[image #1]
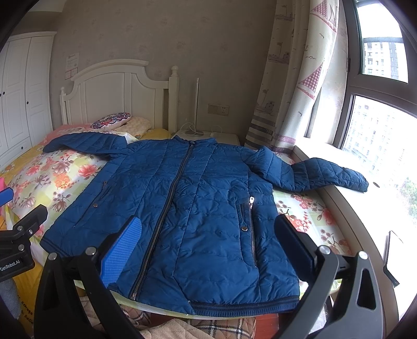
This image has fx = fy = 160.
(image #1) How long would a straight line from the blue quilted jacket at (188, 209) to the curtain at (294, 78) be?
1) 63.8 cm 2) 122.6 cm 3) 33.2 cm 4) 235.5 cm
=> 1) 63.8 cm
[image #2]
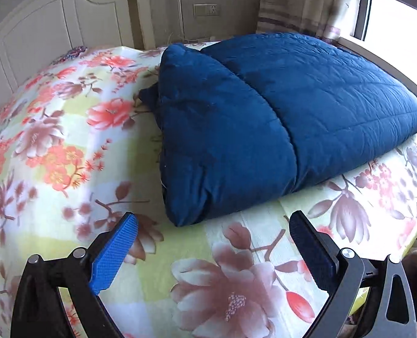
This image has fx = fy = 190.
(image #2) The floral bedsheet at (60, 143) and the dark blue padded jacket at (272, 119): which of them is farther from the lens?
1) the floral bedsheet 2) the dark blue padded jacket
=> 1) the floral bedsheet
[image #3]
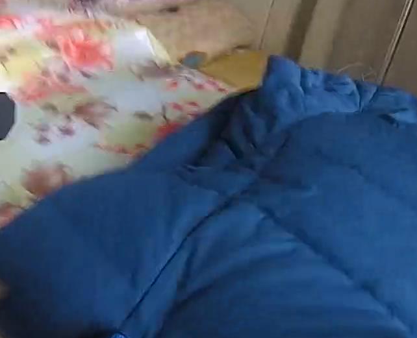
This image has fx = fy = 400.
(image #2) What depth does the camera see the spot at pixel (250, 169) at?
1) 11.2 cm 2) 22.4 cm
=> 1) 11.2 cm
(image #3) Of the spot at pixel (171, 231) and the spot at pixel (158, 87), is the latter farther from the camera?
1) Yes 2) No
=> 1) Yes
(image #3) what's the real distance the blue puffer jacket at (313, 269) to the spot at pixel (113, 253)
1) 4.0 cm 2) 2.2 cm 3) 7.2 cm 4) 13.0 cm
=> 3) 7.2 cm
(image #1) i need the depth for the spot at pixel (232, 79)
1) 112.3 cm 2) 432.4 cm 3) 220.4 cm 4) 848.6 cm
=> 1) 112.3 cm
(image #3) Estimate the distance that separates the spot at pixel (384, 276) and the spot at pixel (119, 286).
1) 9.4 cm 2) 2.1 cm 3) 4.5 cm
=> 1) 9.4 cm
